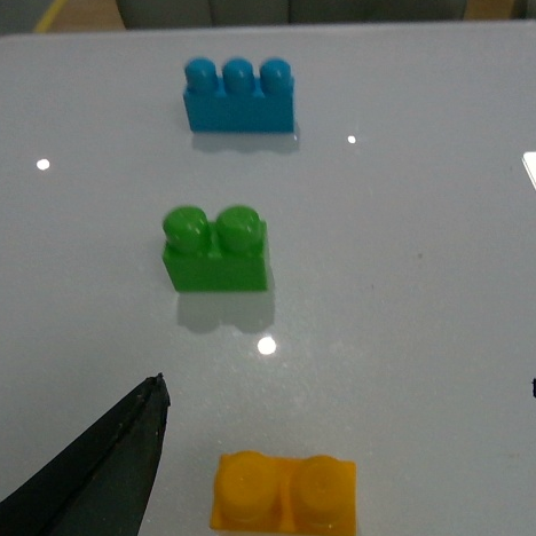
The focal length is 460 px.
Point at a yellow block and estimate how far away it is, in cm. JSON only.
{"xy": [285, 494], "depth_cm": 19.0}
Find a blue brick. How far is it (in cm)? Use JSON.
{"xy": [238, 95], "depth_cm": 39.3}
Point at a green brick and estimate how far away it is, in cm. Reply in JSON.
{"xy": [215, 251], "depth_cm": 28.5}
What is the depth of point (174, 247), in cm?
28.3
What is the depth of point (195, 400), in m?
0.271
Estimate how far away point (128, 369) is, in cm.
28.3
